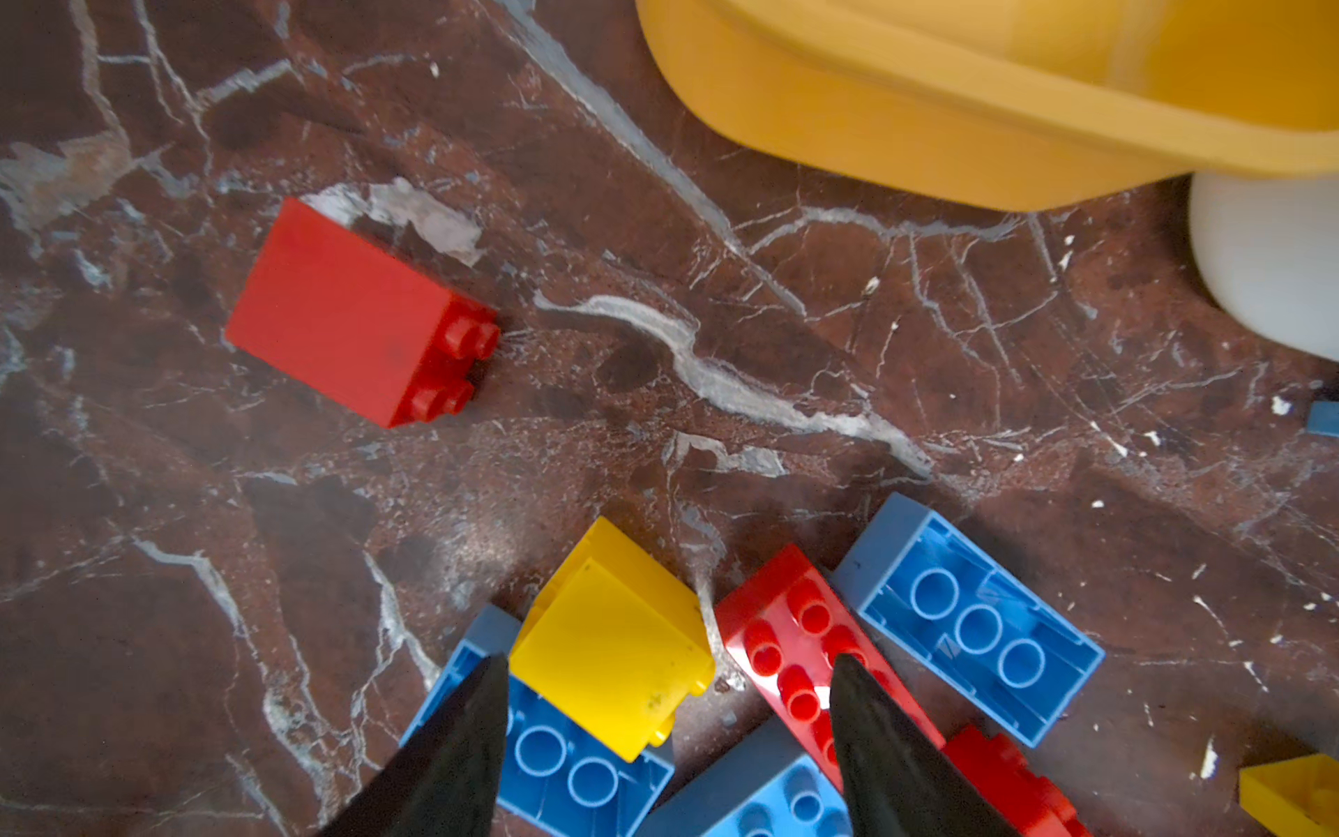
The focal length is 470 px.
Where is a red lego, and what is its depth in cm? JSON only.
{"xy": [347, 311], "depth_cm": 10.0}
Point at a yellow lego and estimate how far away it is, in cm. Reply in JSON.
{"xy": [616, 637], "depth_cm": 11.1}
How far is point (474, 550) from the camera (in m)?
0.138
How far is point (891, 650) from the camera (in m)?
0.149
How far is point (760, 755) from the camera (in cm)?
14.1
